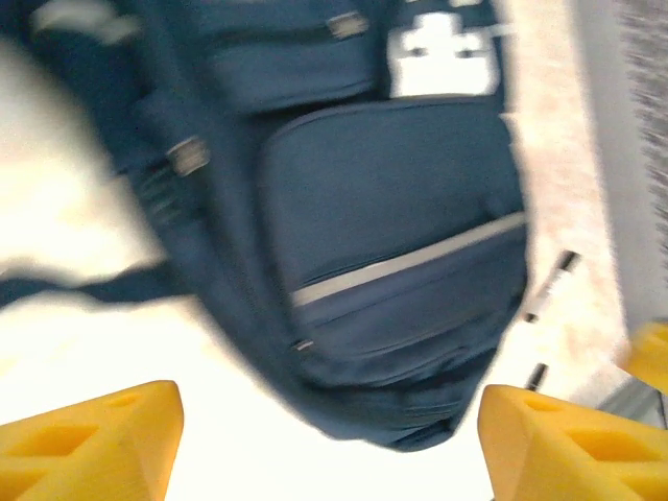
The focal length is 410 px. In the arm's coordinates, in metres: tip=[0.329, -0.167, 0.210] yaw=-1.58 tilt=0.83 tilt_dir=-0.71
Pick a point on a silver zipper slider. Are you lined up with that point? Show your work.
Silver zipper slider: at (351, 23)
Where the gripper would land if lowered straight down: (145, 344)
Error right in the image ≈ 0.094 m
Error up in the image ≈ 0.209 m
Image right, in the arm's axes = (cos(yaw), sin(yaw)) = (cos(-1.58), sin(-1.58)) = (-0.009, -1.000)
Image up, in the arm's axes = (-sin(yaw), cos(yaw)) = (1.000, -0.009)
Move = error right × image right + error up × image up = 0.094 × (-0.009, -1.000) + 0.209 × (1.000, -0.009) = (0.208, -0.096) m
Goal = tip + move = (0.329, -0.167) + (0.208, -0.096) = (0.537, -0.263) m
Distance to move = √(0.208² + (-0.096)²) = 0.229 m
Lined up (within 0.02 m)? 0.229 ≥ 0.02, so no
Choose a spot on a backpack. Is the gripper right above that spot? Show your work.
Backpack: at (311, 150)
Where the gripper would land if lowered straight down: (145, 344)
Error right in the image ≈ 0.068 m
Error up in the image ≈ 0.116 m
Image right, in the arm's axes = (cos(yaw), sin(yaw)) = (cos(-1.58), sin(-1.58)) = (-0.009, -1.000)
Image up, in the arm's axes = (-sin(yaw), cos(yaw)) = (1.000, -0.009)
Move = error right × image right + error up × image up = 0.068 × (-0.009, -1.000) + 0.116 × (1.000, -0.009) = (0.115, -0.069) m
Goal = tip + move = (0.329, -0.167) + (0.115, -0.069) = (0.444, -0.236) m
Distance to move = √(0.115² + (-0.069)²) = 0.134 m
Lined up (within 0.02 m)? 0.134 ≥ 0.02, so no
